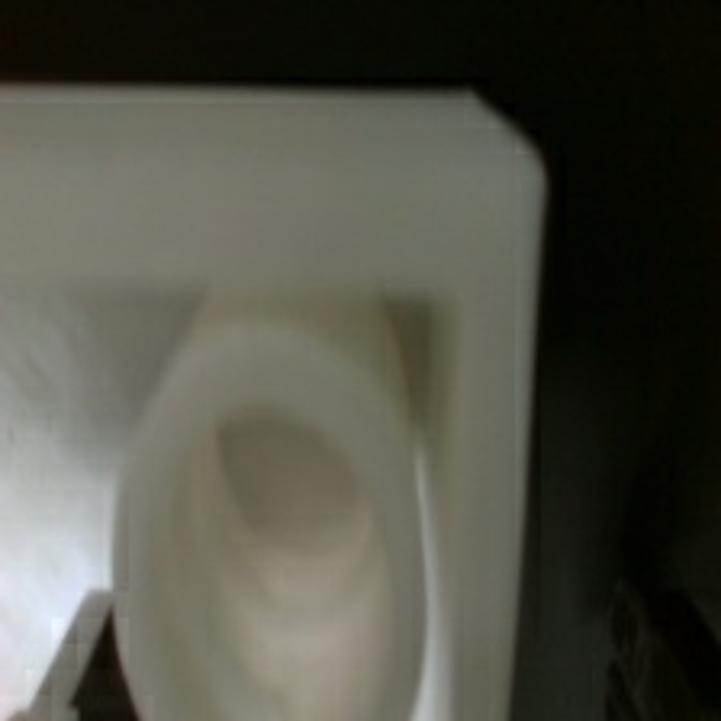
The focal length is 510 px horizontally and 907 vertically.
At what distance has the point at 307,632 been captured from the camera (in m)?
0.093

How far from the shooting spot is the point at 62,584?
99 millimetres

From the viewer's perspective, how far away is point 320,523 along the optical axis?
0.309 feet

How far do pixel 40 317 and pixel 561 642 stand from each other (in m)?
0.104

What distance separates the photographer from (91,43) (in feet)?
0.261

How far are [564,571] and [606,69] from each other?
5.3 centimetres

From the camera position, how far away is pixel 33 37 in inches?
3.11

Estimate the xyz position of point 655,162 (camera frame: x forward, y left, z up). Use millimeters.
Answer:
(83, -47, 18)

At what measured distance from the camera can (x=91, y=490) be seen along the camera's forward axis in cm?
9.5

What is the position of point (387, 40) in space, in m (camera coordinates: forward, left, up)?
(0.080, -0.003, 0.028)

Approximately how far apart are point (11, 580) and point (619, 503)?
0.117m

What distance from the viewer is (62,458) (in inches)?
3.68

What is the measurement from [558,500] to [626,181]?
0.034m

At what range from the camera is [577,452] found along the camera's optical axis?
9.4cm

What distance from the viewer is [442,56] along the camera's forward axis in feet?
0.263

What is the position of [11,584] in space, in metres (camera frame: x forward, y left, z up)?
(0.099, 0.069, -0.025)

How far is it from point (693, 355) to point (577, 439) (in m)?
0.021

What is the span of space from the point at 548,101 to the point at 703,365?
4.0 cm
